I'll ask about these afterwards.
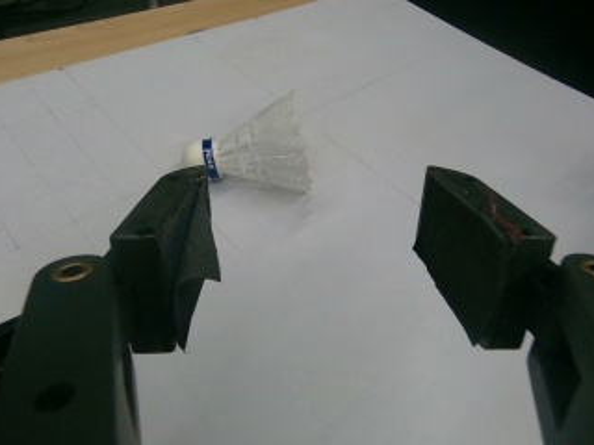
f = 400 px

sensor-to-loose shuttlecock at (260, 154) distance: 23.3 cm
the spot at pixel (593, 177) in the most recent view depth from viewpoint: 32.2 cm
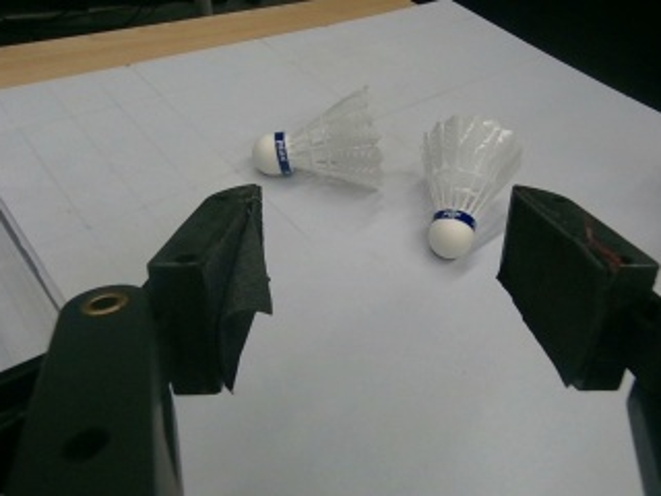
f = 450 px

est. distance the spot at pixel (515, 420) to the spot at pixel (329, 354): 9.0 cm
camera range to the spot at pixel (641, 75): 47.7 cm
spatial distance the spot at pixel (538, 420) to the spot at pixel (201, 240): 18.3 cm
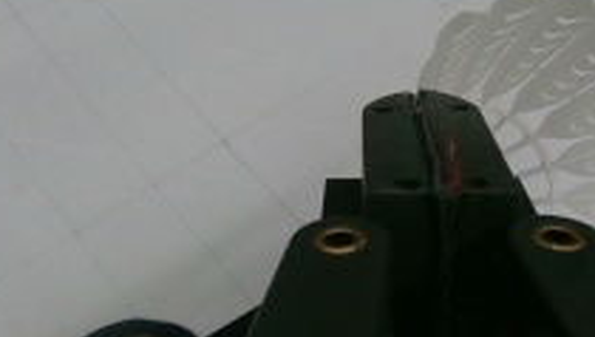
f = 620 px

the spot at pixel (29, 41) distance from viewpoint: 26.3 cm
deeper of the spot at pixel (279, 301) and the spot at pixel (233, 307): The spot at pixel (233, 307)
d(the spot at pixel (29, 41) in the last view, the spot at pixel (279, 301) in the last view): 23.0 cm
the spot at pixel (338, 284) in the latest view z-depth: 7.1 cm
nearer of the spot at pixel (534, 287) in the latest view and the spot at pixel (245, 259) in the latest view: The spot at pixel (534, 287) in the latest view
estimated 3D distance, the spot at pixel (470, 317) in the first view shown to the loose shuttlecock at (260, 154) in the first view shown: 16.7 cm
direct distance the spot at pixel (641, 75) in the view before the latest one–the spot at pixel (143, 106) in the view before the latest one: 51.2 cm
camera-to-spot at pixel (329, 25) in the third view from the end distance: 43.0 cm
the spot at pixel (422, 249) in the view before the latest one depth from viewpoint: 26.3 cm
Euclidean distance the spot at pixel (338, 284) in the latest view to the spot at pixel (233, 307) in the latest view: 14.0 cm
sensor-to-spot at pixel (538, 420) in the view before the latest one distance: 19.8 cm
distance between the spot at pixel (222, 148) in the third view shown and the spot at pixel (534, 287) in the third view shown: 17.8 cm
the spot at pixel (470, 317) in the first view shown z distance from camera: 8.8 cm
